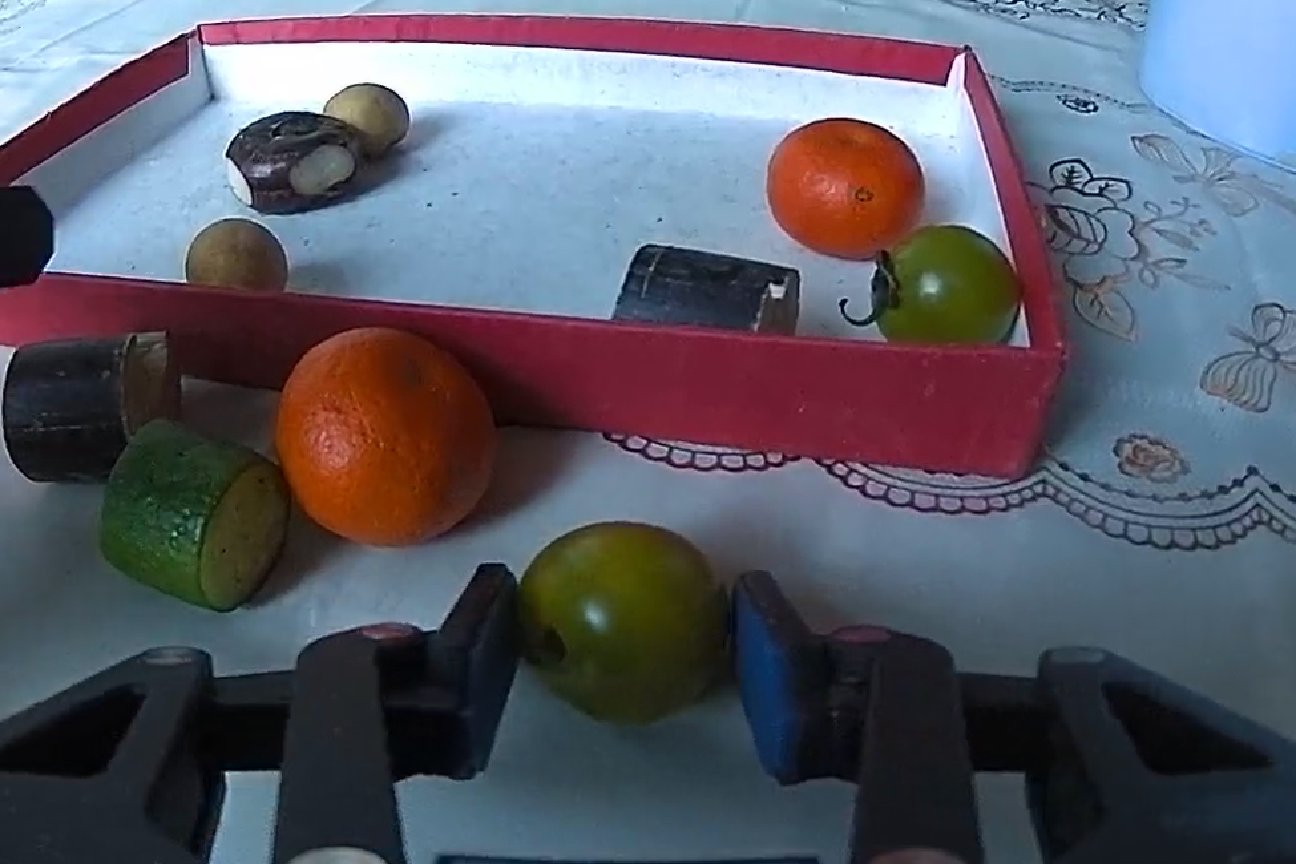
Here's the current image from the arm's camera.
Prompt: 3 centimeters wide hole, the tangerine @ (387, 427) pass or not
1) Yes
2) No
Response: 2

Prompt: Distance between the red-walled tray @ (497, 92) and the tangerine @ (387, 427) please
1) 12.6 centimeters
2) 7.0 centimeters
3) 3.9 centimeters
4) 22.8 centimeters
Response: 4

Prompt: Who's farther from the camera here, the tangerine @ (387, 427) or the green fruit @ (624, 608)?
1) the green fruit
2) the tangerine
Response: 2

Prompt: Let me know the depth of the red-walled tray.
1) 37.3 centimeters
2) 59.7 centimeters
Response: 1

